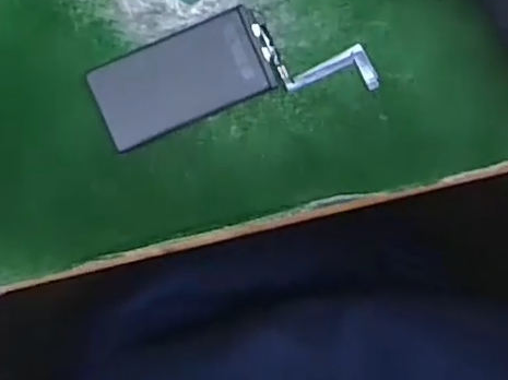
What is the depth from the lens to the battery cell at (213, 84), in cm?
30.6
